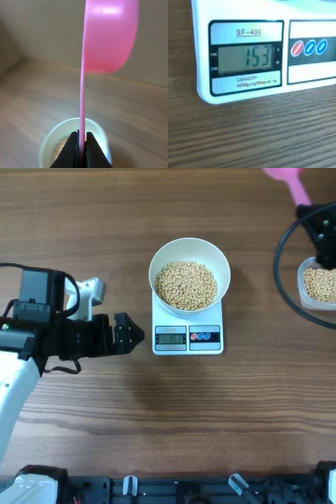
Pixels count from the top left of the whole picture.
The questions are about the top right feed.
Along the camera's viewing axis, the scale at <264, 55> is 25.8 centimetres out.
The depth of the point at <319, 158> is 32.6 centimetres.
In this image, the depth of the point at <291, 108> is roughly 30.1 centimetres.
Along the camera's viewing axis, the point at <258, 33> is 25.0 centimetres out.
